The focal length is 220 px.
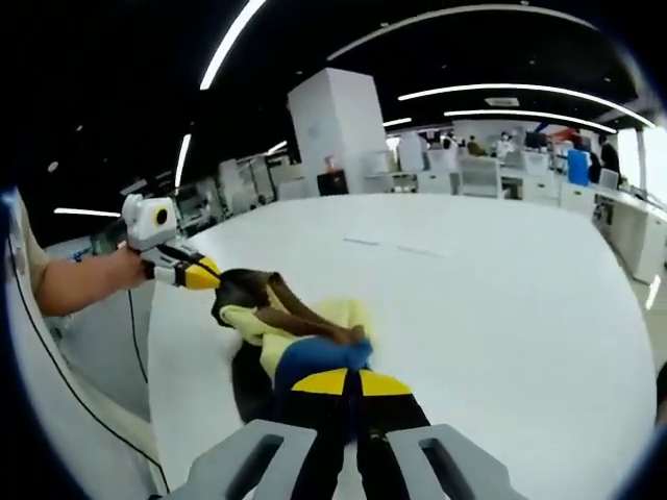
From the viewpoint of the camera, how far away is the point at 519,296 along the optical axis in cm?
24.7

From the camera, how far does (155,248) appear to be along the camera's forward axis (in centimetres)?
22.7

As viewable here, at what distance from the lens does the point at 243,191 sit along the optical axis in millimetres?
5369

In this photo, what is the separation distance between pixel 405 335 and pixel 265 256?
1.610ft

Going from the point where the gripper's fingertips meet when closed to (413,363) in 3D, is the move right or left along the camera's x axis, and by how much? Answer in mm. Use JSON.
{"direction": "right", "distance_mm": 62}

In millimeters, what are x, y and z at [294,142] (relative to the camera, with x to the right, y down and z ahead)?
(-875, -2171, 3352)

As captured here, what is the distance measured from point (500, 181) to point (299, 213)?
1.84m

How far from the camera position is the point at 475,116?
14.084 feet

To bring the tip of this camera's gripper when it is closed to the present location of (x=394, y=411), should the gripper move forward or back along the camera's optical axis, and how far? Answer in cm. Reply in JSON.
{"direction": "back", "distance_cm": 6.2}

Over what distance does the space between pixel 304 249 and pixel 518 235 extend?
568 mm

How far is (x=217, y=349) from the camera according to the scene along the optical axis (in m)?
0.28

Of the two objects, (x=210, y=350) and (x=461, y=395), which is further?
(x=210, y=350)

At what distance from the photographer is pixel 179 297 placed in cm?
48.8

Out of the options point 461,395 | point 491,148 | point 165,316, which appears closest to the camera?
point 461,395

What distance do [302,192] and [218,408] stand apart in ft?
11.97

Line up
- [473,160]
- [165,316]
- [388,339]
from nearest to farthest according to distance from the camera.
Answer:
[388,339] → [165,316] → [473,160]

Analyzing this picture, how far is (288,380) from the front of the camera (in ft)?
0.41

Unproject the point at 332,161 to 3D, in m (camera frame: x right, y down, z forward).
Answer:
(-0.160, -1.453, 2.830)

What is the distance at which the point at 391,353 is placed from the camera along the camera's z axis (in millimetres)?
229

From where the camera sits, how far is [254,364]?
243 mm

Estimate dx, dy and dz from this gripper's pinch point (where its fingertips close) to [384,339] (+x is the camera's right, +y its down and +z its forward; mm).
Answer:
(36, 32, 124)

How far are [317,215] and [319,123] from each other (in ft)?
8.54

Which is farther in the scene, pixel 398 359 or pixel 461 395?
pixel 398 359

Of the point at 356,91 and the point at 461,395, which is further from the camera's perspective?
the point at 356,91

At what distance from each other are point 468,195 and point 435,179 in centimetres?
40.5

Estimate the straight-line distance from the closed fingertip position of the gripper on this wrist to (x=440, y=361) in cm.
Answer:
12.6

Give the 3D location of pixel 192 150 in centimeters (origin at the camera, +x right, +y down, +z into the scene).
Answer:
(-373.1, -284.2, 390.1)
